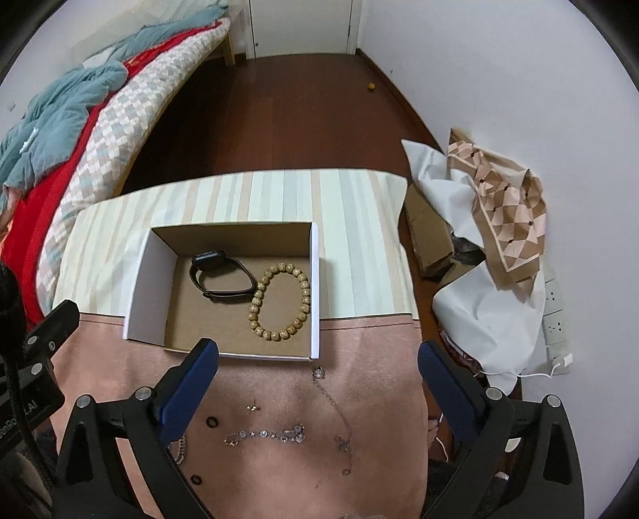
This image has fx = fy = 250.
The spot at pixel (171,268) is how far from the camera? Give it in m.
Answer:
0.260 m.
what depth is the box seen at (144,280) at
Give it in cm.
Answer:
20.6 cm.
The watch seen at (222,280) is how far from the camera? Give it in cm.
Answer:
26.9 cm.
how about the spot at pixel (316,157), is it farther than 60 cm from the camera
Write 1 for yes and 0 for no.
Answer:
1
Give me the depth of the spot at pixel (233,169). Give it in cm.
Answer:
92.4 cm.
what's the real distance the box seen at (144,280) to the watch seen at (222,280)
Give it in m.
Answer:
0.092 m.
